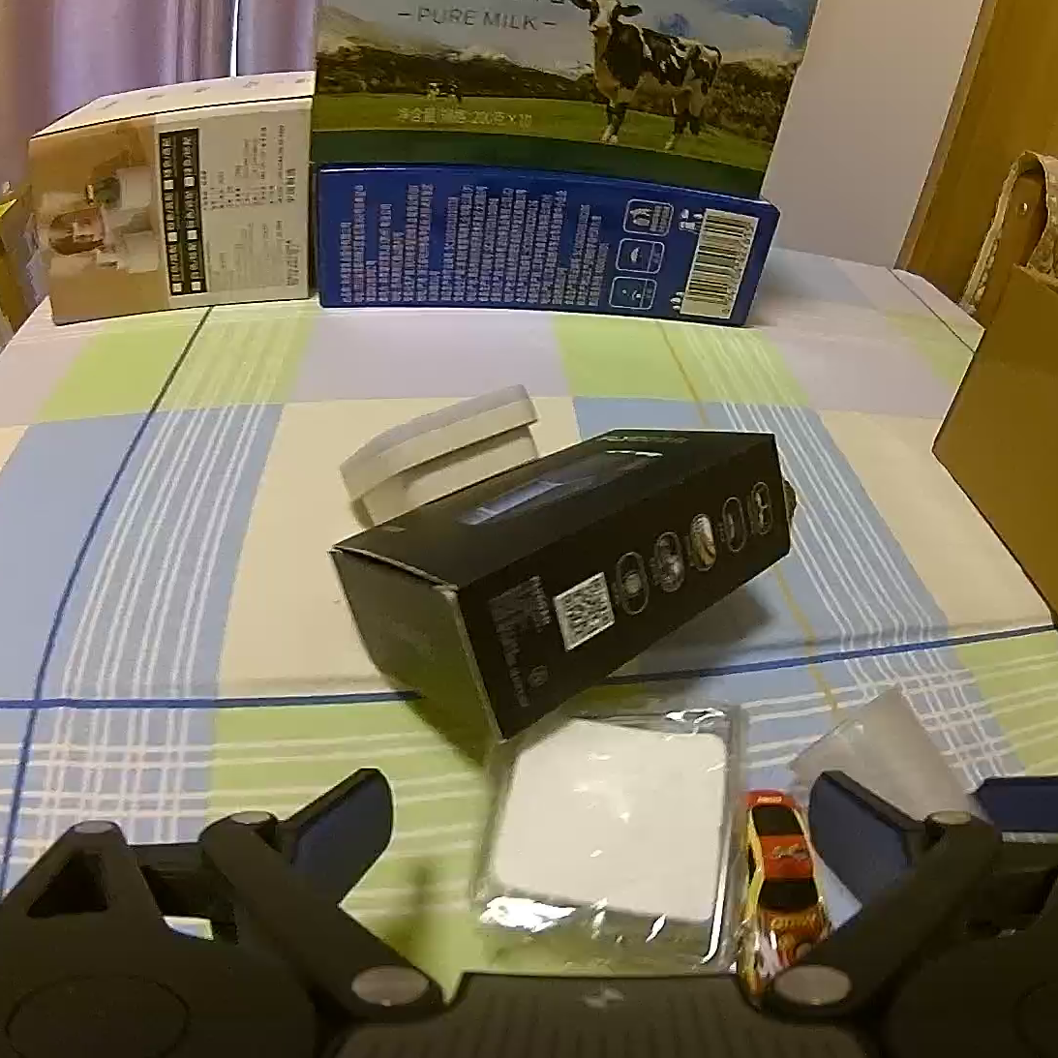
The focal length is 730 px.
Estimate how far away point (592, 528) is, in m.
0.19
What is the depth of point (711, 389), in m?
0.39
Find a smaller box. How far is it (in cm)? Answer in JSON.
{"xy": [178, 204], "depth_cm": 31.9}
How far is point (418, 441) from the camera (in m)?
0.23
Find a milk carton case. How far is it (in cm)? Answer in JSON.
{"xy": [546, 136], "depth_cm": 34.5}
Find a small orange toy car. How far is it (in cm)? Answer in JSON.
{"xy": [780, 891], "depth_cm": 18.3}
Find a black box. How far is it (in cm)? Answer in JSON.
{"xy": [565, 572], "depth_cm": 18.8}
